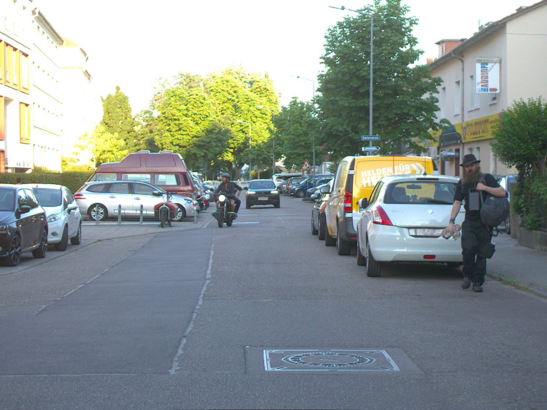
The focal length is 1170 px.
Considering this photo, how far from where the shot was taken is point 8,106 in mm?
72532

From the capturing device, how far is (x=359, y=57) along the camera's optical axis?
5138 cm

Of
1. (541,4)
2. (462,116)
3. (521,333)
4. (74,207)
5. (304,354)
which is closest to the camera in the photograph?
(304,354)

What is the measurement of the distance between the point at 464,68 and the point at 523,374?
54310 mm

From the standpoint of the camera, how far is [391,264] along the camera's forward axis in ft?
54.6

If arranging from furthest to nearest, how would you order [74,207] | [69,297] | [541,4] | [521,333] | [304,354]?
[541,4] → [74,207] → [69,297] → [521,333] → [304,354]

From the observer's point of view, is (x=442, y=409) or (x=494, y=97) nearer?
(x=442, y=409)

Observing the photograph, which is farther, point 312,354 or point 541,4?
point 541,4

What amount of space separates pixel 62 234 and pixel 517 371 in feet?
58.6

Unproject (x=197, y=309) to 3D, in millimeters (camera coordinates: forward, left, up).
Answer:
(12573, 812, -1114)

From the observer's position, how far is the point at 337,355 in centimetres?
948

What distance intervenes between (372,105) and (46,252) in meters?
30.2

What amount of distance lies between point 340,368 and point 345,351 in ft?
2.46

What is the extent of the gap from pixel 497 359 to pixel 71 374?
333 cm

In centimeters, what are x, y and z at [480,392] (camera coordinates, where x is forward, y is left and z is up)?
(798, -141, -126)

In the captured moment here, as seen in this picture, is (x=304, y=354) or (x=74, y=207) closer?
(x=304, y=354)

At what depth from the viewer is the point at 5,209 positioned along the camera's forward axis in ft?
69.5

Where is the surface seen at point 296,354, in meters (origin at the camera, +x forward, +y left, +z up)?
(9.53, -0.19, -1.21)

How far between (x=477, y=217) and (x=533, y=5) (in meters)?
38.5

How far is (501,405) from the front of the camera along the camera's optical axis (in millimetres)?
7581

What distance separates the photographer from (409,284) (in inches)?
616

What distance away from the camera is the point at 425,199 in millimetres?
18692

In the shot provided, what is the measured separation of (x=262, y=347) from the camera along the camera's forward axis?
9.77 metres
